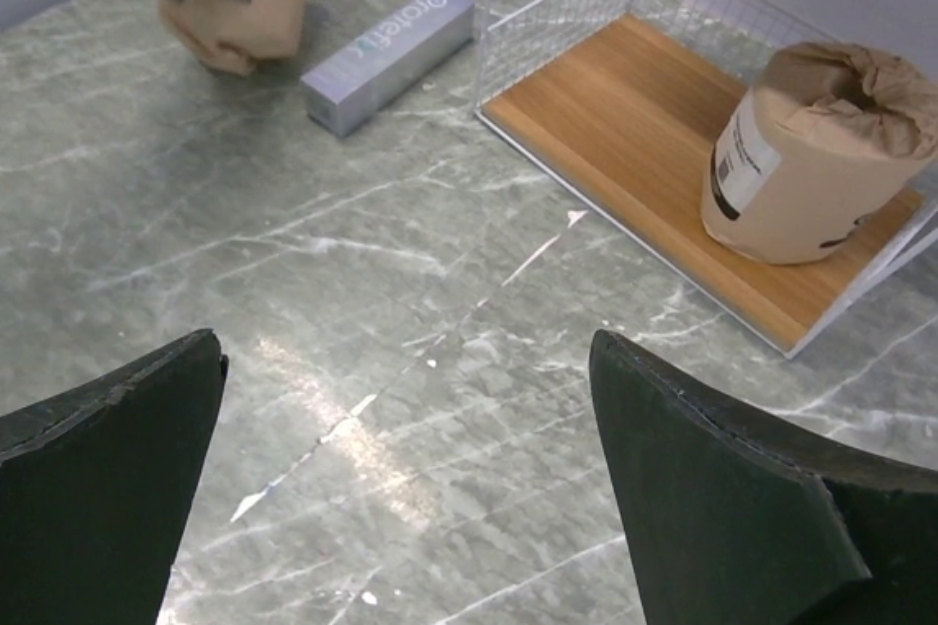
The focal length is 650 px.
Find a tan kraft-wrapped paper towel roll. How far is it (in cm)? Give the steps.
Location: (834, 126)
Edge pixels: (742, 102), (884, 202)
Size in the image = sqrt((884 - 742)^2 + (202 - 102)^2) = 174 px
Physical size ≈ 10.1 cm
Depth = focal length * physical size / size in the image = 650 * 10.1 / 174 = 37.7 cm
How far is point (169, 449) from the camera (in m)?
0.12
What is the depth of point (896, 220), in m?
0.47
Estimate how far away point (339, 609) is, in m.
0.34
